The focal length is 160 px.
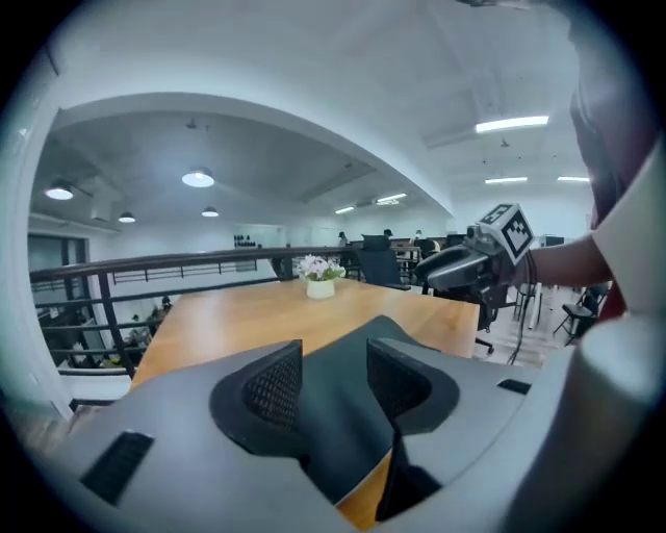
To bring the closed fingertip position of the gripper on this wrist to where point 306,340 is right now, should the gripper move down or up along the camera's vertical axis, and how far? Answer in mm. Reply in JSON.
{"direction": "down", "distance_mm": 136}

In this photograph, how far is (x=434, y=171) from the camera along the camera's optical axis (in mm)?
3452

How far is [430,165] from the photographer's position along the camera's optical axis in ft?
10.616

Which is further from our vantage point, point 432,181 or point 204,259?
point 432,181

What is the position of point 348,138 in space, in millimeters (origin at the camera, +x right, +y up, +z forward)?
(164, 1406, 1489)

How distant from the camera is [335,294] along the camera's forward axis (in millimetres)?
762

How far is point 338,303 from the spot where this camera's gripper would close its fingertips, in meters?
0.529

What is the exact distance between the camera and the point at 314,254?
136.7cm

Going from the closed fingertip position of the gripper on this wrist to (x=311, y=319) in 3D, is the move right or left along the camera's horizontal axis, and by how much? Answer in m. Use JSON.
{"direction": "left", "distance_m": 0.078}

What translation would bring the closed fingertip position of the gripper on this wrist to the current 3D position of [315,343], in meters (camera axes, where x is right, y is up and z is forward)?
(-0.050, -0.136, 0.242)

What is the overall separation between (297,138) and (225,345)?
4.161 m

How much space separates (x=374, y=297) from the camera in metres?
0.693

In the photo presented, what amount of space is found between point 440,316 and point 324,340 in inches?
14.96

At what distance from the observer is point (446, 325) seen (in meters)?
0.384

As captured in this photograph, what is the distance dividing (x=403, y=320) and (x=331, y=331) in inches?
8.91

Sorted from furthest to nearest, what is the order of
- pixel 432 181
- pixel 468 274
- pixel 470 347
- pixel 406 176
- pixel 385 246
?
pixel 432 181 → pixel 406 176 → pixel 385 246 → pixel 470 347 → pixel 468 274

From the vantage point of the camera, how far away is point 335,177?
508.6 cm

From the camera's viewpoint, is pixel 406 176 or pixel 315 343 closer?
pixel 315 343

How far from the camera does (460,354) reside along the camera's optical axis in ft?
0.829

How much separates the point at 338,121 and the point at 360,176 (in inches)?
138.64

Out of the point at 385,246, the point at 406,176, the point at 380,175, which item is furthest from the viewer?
the point at 380,175

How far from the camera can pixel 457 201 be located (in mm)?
4835

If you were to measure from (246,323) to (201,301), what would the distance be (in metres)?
0.368

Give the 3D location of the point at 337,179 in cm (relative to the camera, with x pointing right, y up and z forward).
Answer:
(14.9, 297.4, 514.1)

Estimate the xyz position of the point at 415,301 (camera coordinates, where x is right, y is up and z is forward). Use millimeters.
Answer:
(345, -158, 607)

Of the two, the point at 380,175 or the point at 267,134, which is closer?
the point at 267,134

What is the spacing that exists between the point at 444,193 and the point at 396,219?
2.629m
